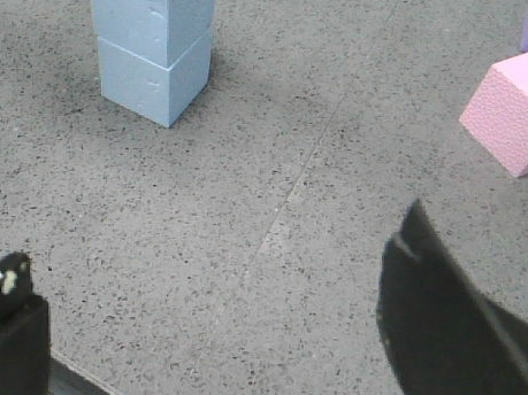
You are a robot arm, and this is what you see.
The resting block seen at (517,114), relative to the gripper: left side or right side? Use a full sentence. -> For alignment with the resting block seen at (517,114), the direction of travel is right.
How far in front of the tool tip does the resting block seen at (517,114) sit along the tool axis, ignoring sideways offset? Use a full sentence. -> Only counting the approach direction, the resting block seen at (517,114) is forward of the fingertip plane by 27.3 cm.
